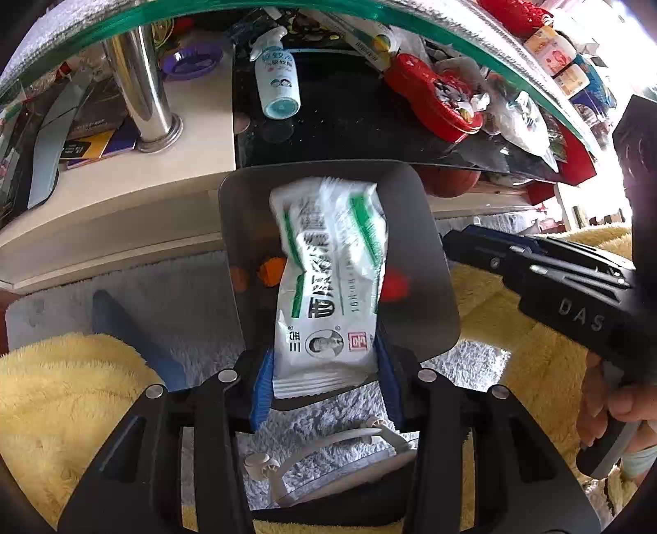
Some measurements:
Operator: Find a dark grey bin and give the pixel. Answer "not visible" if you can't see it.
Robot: (427, 263)
